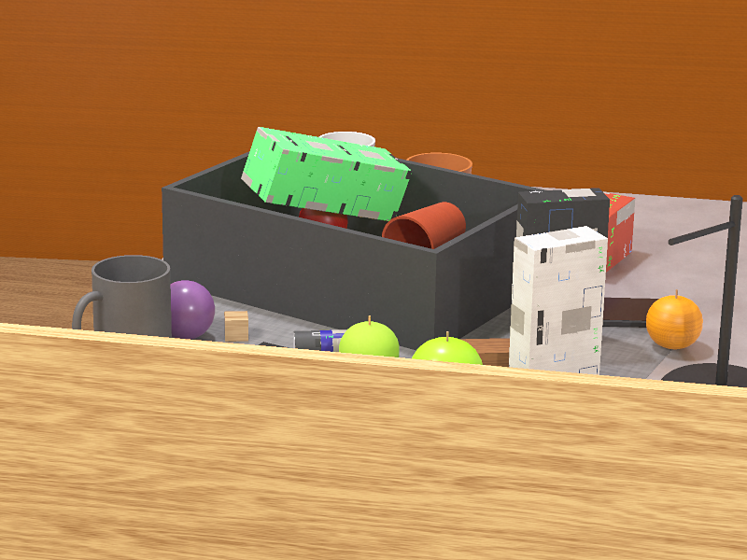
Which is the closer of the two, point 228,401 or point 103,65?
point 228,401

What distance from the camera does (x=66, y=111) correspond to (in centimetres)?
492.7

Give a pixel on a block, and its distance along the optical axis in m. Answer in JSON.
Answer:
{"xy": [236, 326], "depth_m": 2.291}

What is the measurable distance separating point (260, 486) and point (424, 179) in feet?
2.59

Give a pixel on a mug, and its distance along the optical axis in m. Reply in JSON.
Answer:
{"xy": [129, 297], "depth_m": 2.176}

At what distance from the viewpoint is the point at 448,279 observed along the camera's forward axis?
2264mm

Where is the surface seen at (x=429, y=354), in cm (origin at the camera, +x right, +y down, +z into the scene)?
(5.7, 7.6, 211.3)

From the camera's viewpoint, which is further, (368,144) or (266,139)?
(368,144)

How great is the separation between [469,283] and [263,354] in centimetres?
58.3

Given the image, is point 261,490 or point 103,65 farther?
point 103,65

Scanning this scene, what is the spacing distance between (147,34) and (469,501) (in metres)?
3.22

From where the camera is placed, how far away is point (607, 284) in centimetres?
248.4

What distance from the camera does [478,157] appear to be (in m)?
4.89

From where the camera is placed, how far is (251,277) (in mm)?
2384

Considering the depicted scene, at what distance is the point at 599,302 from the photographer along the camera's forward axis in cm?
215.6

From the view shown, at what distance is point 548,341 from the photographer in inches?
84.34

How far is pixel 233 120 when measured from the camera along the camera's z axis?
4.90 m

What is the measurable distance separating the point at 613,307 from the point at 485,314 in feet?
0.51

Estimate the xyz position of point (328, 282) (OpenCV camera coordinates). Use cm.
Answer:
(-5.1, 0.3, 232.3)
